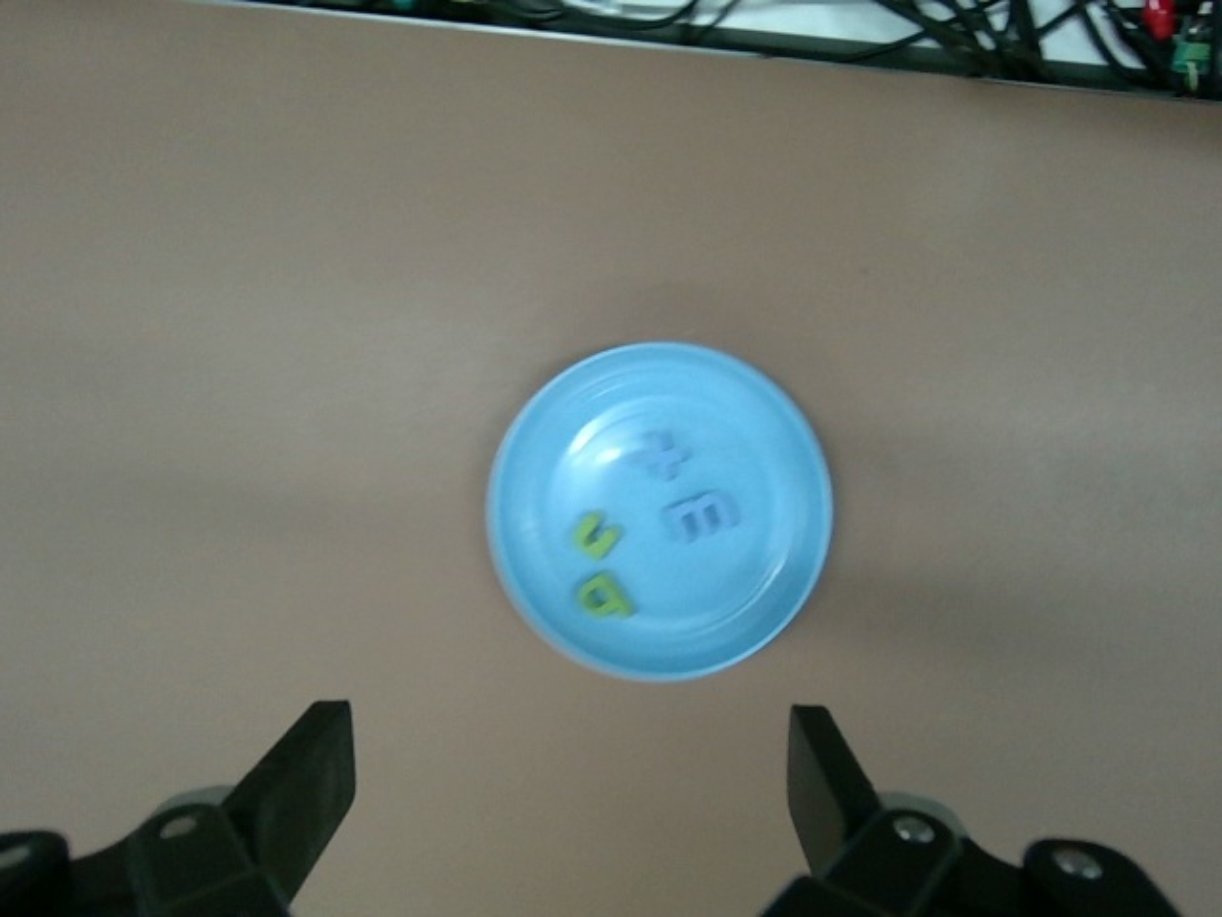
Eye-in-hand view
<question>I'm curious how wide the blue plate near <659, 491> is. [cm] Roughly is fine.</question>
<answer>about 20 cm</answer>
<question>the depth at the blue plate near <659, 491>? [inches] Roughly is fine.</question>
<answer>about 18 in</answer>
